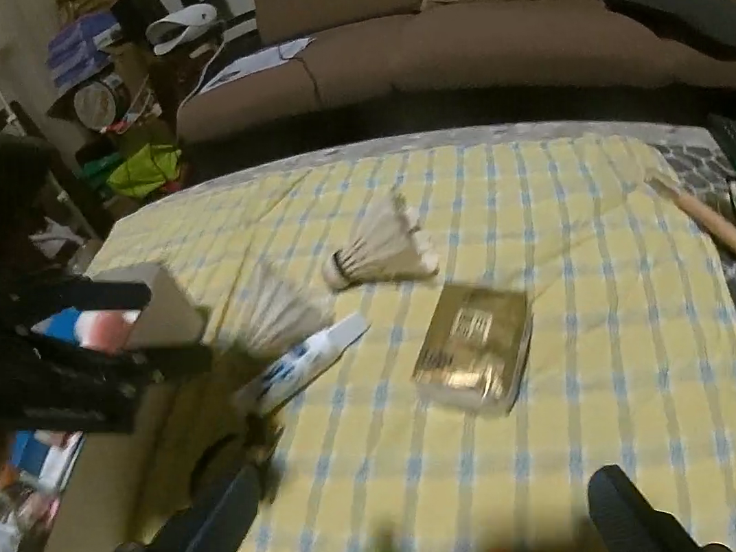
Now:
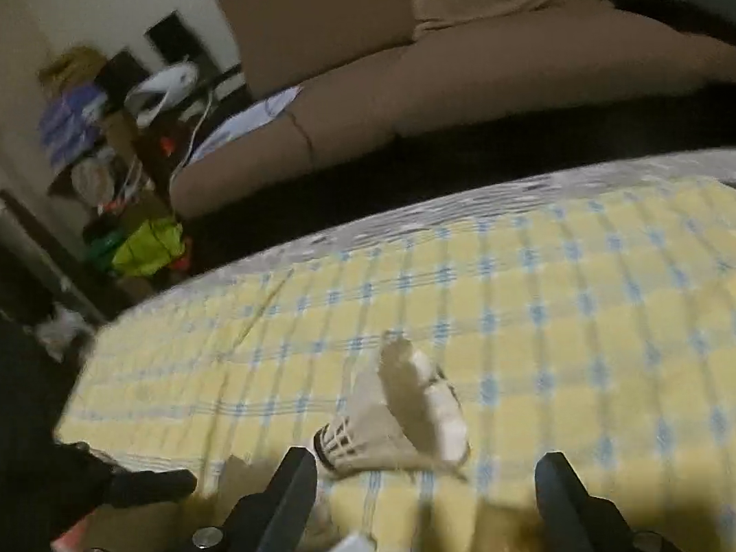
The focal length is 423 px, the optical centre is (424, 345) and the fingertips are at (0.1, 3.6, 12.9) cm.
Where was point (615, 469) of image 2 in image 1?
[534, 283]
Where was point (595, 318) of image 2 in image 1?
[531, 206]
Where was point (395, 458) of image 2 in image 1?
[390, 263]
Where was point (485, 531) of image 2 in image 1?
[445, 302]
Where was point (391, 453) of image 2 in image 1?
[390, 253]
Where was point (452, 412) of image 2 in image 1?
[429, 249]
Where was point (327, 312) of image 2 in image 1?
[339, 195]
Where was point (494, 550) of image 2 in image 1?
[451, 309]
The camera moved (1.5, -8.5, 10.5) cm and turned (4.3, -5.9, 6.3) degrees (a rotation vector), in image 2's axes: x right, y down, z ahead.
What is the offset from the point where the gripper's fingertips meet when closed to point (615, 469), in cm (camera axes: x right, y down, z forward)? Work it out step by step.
In image 1: (534, 283)
Lens distortion: too large to triangulate
Depth by eye ≈ 16.7 cm
Right of the camera ≈ 8.4 cm
Down from the camera ≈ 5.5 cm
From the fingertips = (right, down, depth) - fingertips = (8.4, 5.5, 16.7) - (0.1, 3.6, 12.9) = (8.3, 1.9, 3.8) cm
Between the fingers? no
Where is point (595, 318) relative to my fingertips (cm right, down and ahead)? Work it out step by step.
In image 1: (531, 206)
Lens distortion: too large to triangulate
Depth by eye ≈ 21.9 cm
Right of the camera ≈ 9.4 cm
Down from the camera ≈ -1.4 cm
From the fingertips = (right, down, depth) - fingertips = (9.4, -1.4, 21.9) - (0.1, 3.6, 12.9) = (9.3, -5.0, 9.0) cm
Between the fingers? no
